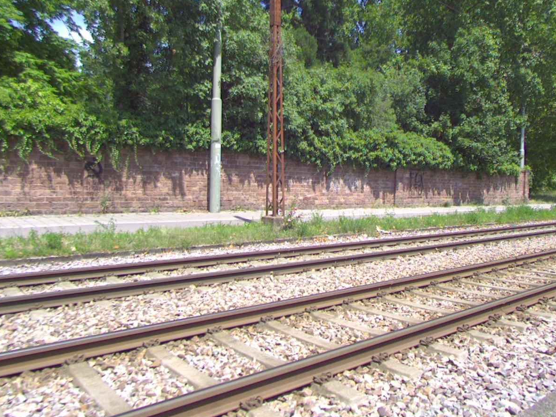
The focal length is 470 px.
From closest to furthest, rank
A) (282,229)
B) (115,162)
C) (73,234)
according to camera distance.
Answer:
(73,234)
(282,229)
(115,162)

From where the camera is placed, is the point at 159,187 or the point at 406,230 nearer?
the point at 406,230

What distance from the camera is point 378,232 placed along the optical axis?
12.9 m

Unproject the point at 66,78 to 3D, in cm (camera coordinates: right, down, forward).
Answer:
(-973, -576, 2134)

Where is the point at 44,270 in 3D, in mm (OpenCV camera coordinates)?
(-3604, 924, 7297)

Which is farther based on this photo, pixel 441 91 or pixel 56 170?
pixel 441 91

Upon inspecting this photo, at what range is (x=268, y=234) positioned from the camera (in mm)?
11183

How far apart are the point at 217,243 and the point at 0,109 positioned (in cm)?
711

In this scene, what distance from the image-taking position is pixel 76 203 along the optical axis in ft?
45.5

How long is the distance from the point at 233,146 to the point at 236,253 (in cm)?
891

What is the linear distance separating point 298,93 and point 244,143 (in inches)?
129

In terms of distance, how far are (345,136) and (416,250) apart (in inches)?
457

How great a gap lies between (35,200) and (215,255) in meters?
7.65

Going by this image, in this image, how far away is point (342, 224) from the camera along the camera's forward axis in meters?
12.7

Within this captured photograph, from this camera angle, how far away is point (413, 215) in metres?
18.1

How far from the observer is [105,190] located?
14.3 m

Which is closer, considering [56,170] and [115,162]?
[56,170]

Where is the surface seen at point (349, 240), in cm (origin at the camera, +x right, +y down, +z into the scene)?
(173, 75, 1131)

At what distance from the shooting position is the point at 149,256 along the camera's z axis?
8.65 metres

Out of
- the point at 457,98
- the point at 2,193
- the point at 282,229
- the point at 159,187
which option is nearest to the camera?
the point at 282,229

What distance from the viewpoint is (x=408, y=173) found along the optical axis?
23923mm

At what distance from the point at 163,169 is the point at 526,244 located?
1089 centimetres

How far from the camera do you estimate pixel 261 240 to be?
35.6ft
